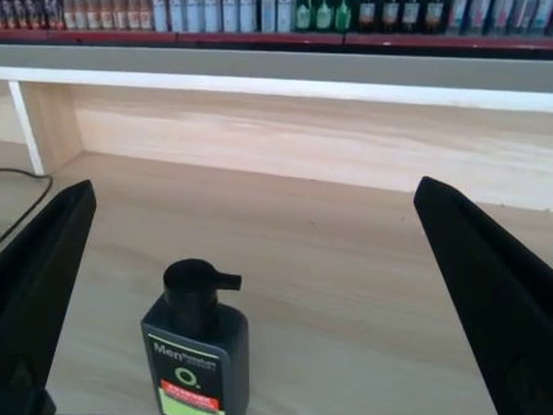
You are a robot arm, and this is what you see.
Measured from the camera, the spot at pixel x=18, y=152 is 25 in away.
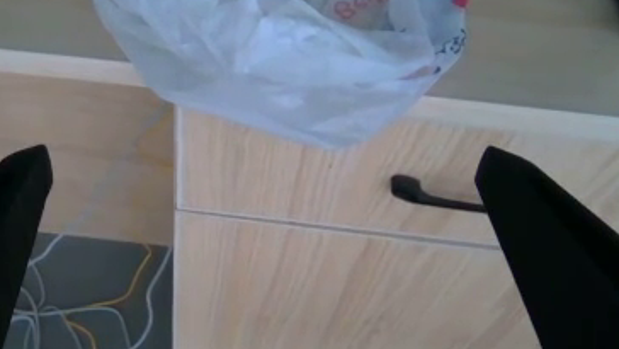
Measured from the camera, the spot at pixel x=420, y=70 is 13 in away.
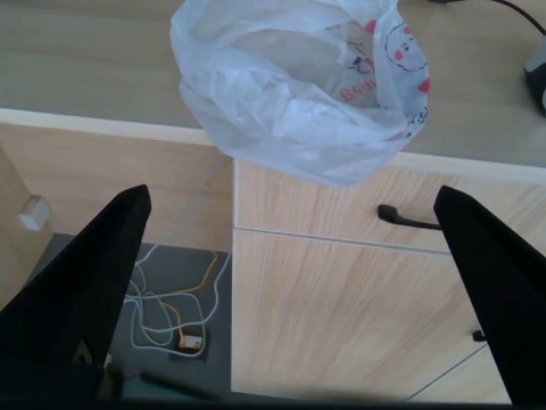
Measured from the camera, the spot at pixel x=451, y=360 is 28 in away.
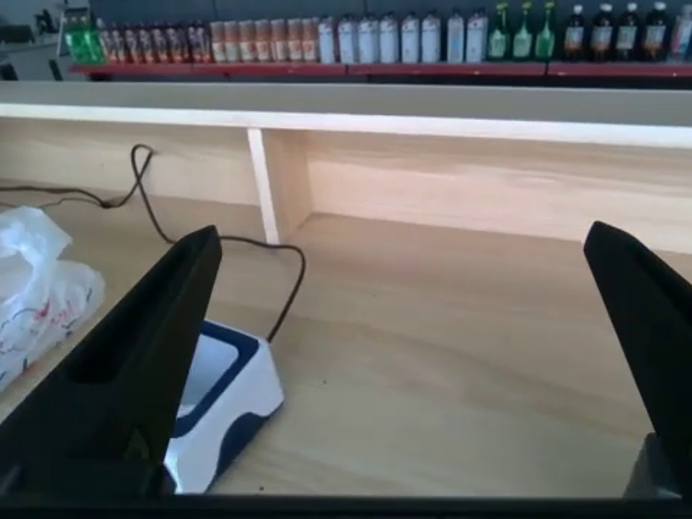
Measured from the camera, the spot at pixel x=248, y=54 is 81 in away.
